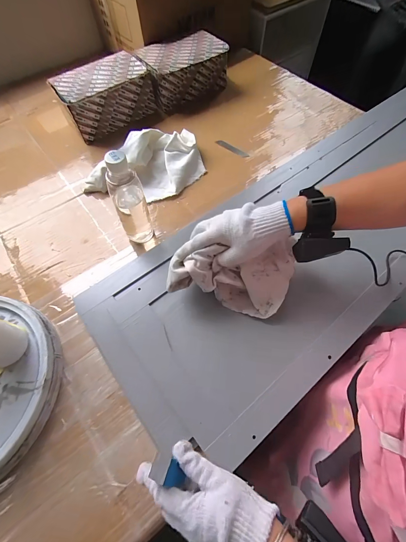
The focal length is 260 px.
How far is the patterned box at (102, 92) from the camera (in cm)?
71.6
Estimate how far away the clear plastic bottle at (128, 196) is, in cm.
48.1
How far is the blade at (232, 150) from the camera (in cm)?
67.8
